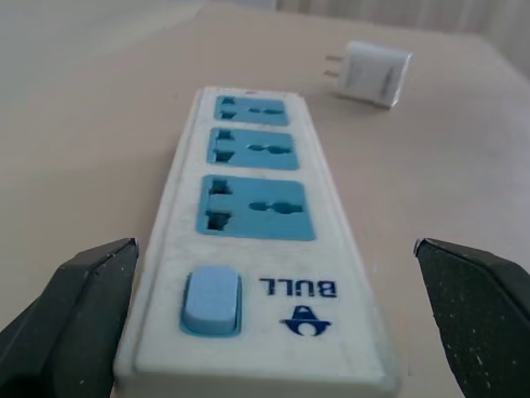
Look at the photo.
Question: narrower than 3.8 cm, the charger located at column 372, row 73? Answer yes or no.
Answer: no

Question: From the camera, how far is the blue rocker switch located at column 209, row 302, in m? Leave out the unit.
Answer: 0.088

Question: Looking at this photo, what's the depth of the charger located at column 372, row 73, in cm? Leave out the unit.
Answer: 29.5

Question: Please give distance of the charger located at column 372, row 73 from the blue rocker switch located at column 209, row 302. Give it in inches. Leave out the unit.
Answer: 10.2

